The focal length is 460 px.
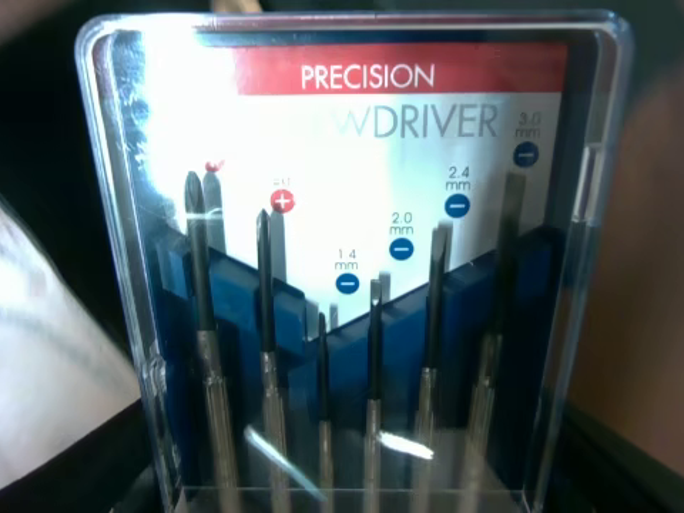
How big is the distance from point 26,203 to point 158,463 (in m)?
0.180

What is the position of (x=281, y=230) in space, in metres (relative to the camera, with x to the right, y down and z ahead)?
(-0.011, -0.005, 0.084)

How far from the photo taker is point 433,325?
0.282 feet

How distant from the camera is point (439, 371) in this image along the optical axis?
0.289ft

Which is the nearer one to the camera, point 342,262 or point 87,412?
point 342,262

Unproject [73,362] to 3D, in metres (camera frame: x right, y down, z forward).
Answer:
(-0.155, 0.061, 0.267)

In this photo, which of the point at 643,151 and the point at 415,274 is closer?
the point at 415,274

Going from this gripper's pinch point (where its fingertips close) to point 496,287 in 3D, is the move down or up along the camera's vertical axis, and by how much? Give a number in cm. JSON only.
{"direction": "up", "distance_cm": 2.9}

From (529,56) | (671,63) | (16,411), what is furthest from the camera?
(671,63)

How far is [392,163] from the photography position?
8.0cm

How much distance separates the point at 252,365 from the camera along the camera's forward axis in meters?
0.090

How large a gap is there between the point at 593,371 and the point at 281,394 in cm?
32.0

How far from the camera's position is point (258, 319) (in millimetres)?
87

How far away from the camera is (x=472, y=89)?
7.6 centimetres

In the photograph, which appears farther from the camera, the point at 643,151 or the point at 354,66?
the point at 643,151

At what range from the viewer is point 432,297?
0.085 metres

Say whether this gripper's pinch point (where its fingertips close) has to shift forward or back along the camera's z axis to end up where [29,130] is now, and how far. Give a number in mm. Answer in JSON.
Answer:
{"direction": "forward", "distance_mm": 124}

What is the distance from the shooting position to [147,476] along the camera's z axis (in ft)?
0.260

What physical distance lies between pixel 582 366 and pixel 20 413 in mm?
365

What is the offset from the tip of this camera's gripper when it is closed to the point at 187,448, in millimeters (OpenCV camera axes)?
(-33, 6, 2)

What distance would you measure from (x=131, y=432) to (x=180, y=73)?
5.9 centimetres

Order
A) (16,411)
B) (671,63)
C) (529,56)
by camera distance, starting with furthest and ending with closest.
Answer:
(671,63) > (16,411) > (529,56)

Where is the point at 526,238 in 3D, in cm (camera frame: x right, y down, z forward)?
(3.3, -0.3, 8.3)

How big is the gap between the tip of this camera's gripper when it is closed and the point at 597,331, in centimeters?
30.4

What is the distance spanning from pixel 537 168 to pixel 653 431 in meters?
0.370

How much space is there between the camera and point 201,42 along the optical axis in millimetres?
75
